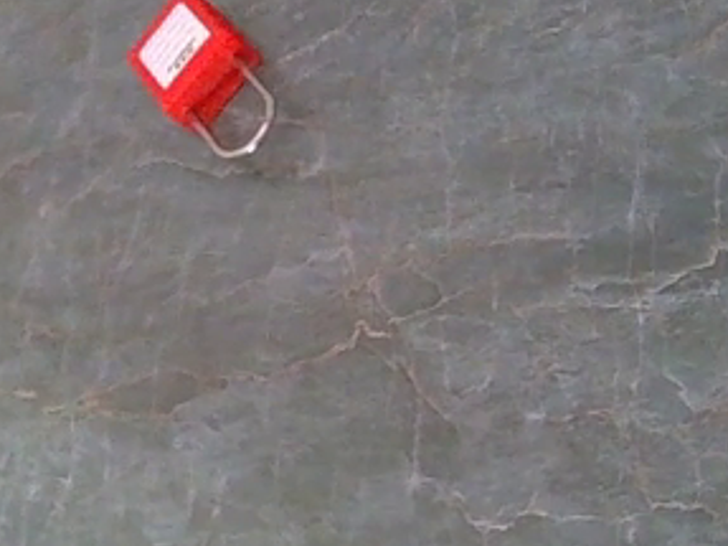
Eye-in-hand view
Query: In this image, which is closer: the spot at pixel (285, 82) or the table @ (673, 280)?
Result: The table @ (673, 280) is nearer.
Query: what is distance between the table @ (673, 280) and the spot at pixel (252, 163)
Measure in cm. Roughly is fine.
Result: They're about 17 cm apart.
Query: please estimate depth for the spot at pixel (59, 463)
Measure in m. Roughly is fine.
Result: It's about 0.37 m away.
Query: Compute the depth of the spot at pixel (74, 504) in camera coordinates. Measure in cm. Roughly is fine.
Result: Looks like 35 cm.
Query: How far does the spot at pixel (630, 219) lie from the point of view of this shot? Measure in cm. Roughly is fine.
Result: Looks like 27 cm.
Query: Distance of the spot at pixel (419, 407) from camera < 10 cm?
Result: No
